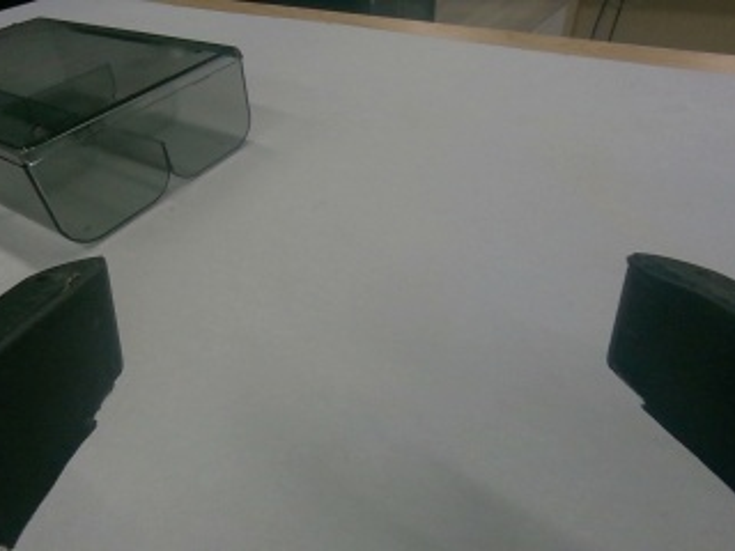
Camera-to-spot at pixel [644, 171] range (inches)? Tell me briefly. Answer: Its depth is about 9 in.
Camera-wise, the spot at pixel [382, 448] or the spot at pixel [426, 295], which is closer? Tell me briefly. Answer: The spot at pixel [382, 448] is the nearer one.
Tell me whether the spot at pixel [400, 166] is closer to the camera than the spot at pixel [304, 382]. Answer: no
